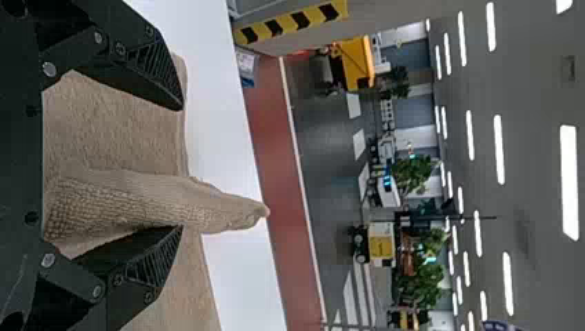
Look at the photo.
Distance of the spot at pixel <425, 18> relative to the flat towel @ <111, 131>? The distance is about 2618 mm.
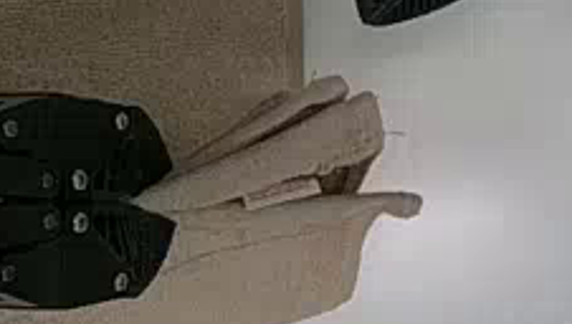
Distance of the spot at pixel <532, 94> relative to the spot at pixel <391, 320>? The distance is about 198 mm.
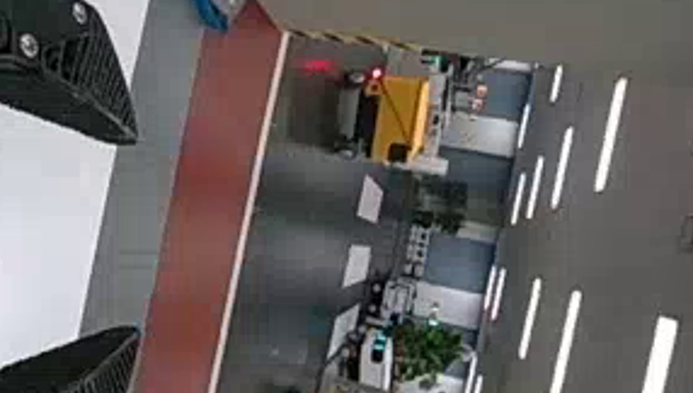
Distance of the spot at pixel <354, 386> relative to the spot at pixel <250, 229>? The distance is about 3841 mm.
